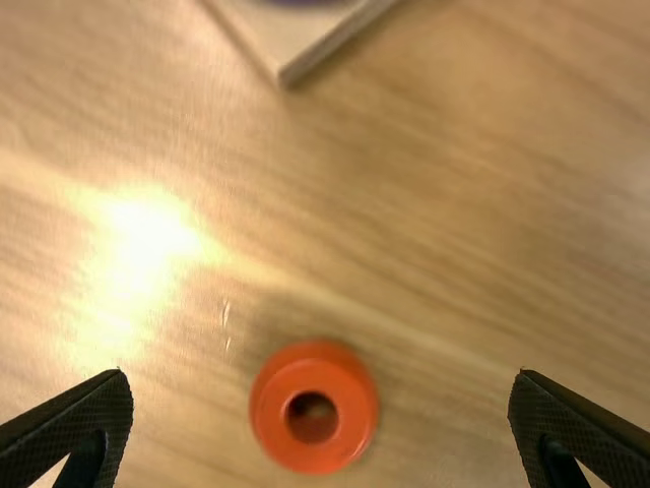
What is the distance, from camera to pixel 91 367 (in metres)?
0.15

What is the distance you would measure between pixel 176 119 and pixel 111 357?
0.09 m

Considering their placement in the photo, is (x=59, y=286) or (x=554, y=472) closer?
(x=554, y=472)

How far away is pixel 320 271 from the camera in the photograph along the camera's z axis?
146mm

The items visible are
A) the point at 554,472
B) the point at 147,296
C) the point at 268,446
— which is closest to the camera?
the point at 554,472

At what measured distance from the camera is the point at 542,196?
0.476 feet

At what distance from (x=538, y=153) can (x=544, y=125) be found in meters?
0.01

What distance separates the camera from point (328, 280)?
14.6 centimetres

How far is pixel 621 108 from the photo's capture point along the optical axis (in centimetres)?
14.4

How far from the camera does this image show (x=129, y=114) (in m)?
0.15

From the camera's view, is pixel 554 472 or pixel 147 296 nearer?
pixel 554 472

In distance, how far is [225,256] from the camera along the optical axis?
0.480ft

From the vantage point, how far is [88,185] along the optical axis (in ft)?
0.48

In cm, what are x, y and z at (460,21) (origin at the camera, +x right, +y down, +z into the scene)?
(5.3, -8.3, 14.4)

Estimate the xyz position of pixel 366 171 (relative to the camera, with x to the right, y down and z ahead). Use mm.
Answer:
(17, -27, 146)

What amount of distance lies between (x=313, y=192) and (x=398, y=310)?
5.4 cm

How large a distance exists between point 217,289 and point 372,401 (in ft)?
0.22
